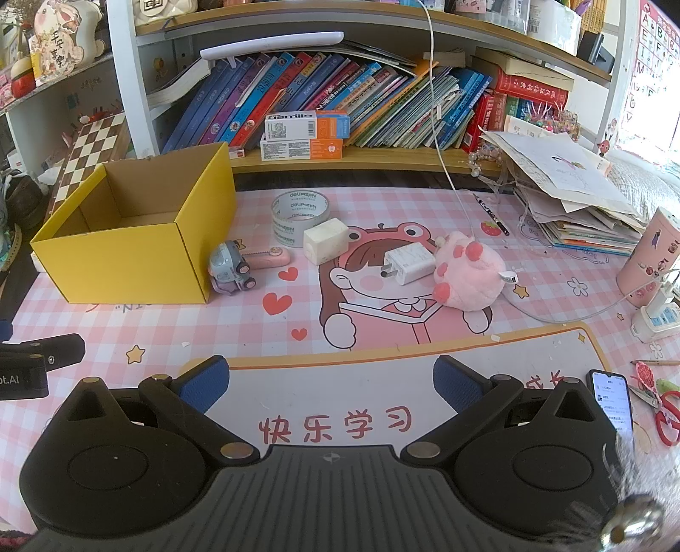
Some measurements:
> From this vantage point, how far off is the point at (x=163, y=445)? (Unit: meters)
About 0.053m from the camera.
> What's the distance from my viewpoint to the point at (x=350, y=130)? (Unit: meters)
I'd say 0.554m.
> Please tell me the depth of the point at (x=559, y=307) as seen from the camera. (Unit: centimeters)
The point at (x=559, y=307) sits about 35.8cm away.
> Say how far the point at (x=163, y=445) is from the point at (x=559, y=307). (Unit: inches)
Somewhere around 18.5in.
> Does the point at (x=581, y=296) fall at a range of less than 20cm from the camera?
No.
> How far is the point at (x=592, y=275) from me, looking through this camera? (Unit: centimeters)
Roughly 40.4cm from the viewpoint.
